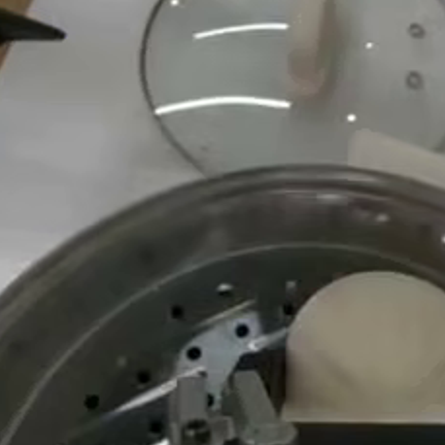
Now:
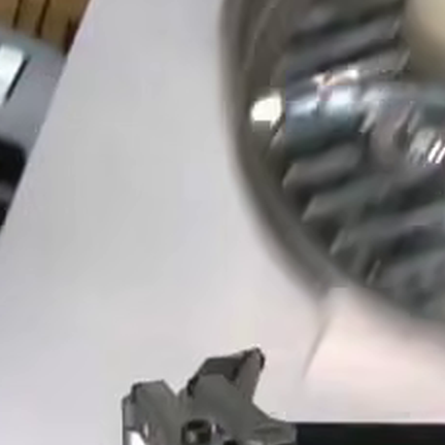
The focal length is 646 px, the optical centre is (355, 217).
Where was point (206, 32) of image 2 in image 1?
hidden
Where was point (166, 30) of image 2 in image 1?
out of view
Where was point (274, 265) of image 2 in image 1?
out of view
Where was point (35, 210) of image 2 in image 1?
out of view
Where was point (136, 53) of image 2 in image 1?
out of view
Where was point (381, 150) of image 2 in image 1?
out of view
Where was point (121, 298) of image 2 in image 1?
out of view
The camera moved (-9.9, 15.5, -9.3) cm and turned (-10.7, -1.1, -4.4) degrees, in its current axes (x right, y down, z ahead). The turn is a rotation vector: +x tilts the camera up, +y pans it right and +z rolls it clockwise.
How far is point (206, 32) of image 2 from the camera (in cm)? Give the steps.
In image 1: hidden, so can't triangulate
Depth ~ 54.6 cm
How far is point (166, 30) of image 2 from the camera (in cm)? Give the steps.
In image 1: out of view, so can't triangulate
Depth ~ 54.3 cm
